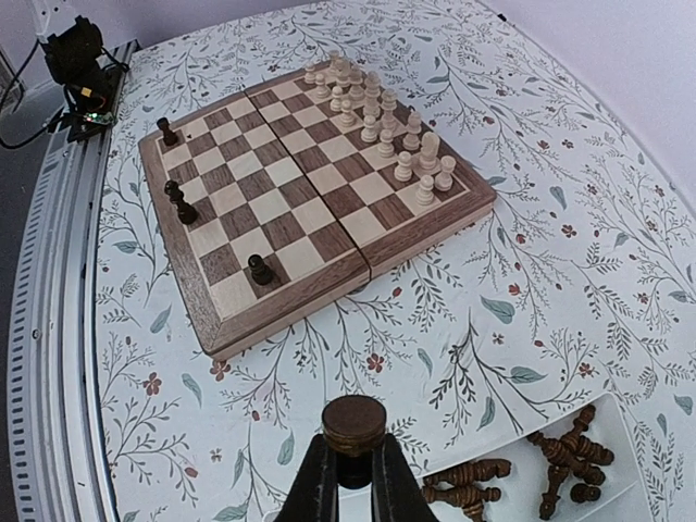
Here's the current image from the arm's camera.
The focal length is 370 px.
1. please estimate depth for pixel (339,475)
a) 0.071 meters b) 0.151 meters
a
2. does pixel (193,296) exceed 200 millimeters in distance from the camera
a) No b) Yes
b
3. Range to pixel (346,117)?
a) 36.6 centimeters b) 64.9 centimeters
a
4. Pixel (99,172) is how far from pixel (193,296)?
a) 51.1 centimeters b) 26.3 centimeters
b
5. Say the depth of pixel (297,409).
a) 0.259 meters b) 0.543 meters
a
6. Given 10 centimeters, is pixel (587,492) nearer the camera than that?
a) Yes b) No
b
